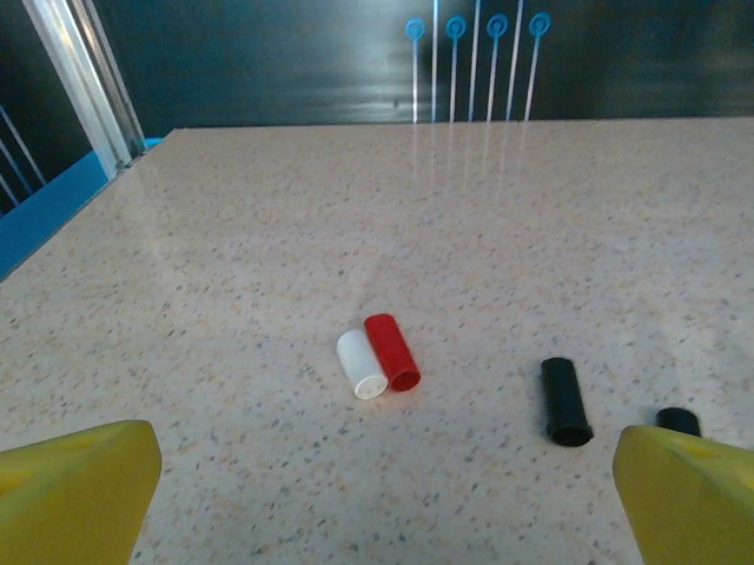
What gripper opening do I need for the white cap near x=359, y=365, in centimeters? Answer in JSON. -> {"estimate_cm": 1.6}
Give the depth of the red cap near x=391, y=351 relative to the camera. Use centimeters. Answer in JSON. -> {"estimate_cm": 21.0}
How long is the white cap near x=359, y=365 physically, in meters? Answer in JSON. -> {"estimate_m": 0.033}
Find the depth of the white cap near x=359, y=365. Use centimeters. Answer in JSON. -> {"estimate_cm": 20.7}
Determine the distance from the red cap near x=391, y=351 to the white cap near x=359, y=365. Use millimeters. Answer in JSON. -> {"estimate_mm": 16}
